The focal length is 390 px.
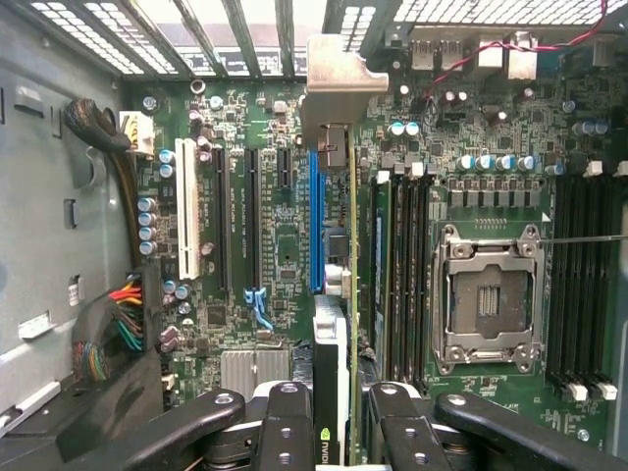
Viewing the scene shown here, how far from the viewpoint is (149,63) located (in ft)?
0.694

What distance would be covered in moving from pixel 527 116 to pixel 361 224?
130 mm

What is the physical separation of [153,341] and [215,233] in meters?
0.078

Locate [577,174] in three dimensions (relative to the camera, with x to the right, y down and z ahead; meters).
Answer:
(0.166, -0.042, 0.241)

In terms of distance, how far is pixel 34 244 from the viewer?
0.164 m

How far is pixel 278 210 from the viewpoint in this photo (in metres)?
0.252

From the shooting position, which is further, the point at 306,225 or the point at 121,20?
the point at 306,225

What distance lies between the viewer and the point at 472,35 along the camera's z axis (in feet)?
0.723

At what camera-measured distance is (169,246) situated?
0.823 feet

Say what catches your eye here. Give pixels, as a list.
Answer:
- gpu (332,372)

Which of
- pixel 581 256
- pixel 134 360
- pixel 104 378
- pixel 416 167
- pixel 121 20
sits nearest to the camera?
pixel 121 20

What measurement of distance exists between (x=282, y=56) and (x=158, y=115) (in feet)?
0.295

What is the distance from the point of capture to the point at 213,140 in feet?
0.809

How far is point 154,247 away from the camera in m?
0.247

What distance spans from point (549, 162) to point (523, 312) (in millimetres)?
102

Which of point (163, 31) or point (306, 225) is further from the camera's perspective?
point (306, 225)

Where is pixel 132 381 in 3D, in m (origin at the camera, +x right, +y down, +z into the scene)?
(-0.094, 0.073, 0.199)

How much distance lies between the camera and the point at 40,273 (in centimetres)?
16.8
